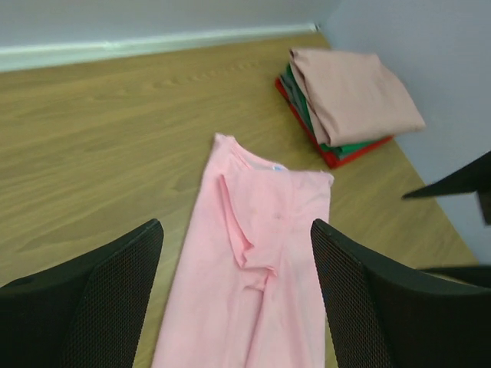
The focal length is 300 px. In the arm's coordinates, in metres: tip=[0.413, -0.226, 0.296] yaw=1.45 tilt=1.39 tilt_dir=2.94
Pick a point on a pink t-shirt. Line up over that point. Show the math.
Pink t-shirt: pixel (252, 268)
Spot straight below the gripper: (151, 297)
Offset right in the image ≈ 0.134 m
Offset up in the image ≈ 0.048 m
Image right, in the arm's axes = (cos(yaw), sin(yaw)) = (cos(1.45), sin(1.45)) = (0.121, 0.993)
Image up, in the arm's axes = (-sin(yaw), cos(yaw)) = (-0.993, 0.121)
Move = offset right × image right + offset up × image up = 0.134 × (0.121, 0.993) + 0.048 × (-0.993, 0.121) = (-0.031, 0.139) m
New position = tip + move = (0.413, -0.226) + (-0.031, 0.139) = (0.382, -0.087) m
Length of the move = √((-0.031)² + 0.139²) = 0.142 m
Lined up already (within 0.02 m)? 0.142 ≥ 0.02, so no
